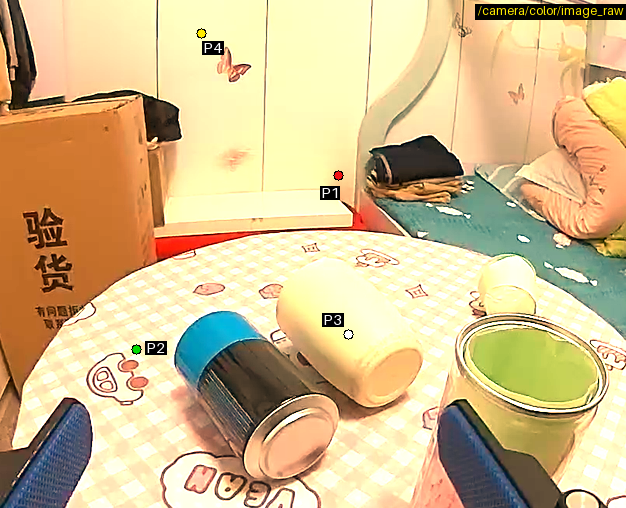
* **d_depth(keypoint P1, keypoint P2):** 153 cm.
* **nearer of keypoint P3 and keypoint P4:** Keypoint P3.
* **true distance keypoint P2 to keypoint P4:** 150 cm.
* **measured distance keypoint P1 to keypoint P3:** 164 cm.
